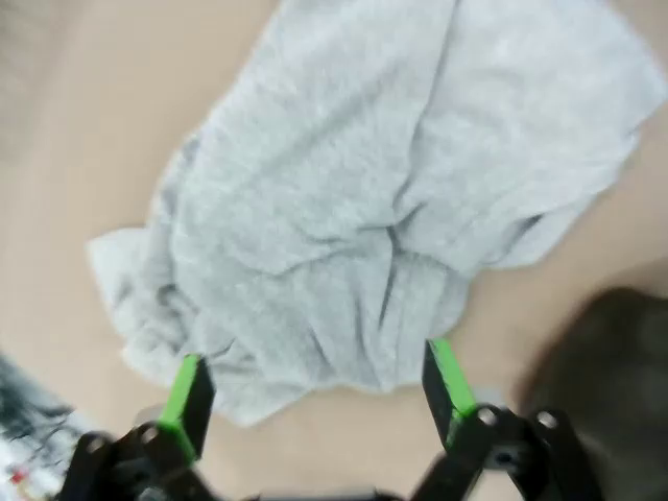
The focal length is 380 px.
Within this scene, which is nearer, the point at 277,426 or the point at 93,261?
the point at 93,261

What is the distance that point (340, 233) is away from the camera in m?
0.163

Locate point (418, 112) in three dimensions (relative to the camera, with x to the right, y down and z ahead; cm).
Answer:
(3.5, -6.0, 14.4)

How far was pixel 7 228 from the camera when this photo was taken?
21.2 centimetres

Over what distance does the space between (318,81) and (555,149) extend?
0.113m

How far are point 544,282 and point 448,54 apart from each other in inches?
5.71

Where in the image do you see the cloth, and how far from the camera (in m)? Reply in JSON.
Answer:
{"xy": [319, 383], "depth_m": 0.198}

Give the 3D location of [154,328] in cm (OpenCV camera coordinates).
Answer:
(-10.2, 3.9, 19.9)

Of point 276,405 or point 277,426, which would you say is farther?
point 277,426

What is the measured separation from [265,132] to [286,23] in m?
0.050

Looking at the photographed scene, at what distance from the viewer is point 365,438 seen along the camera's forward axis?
275 millimetres

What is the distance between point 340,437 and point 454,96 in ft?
0.820

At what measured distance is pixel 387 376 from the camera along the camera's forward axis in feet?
0.664

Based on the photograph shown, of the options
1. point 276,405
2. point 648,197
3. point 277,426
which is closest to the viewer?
point 648,197

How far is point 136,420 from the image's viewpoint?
0.290 m

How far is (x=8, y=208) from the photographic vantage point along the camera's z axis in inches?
8.06

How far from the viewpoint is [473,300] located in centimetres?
21.3

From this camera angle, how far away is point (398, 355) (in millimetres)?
198
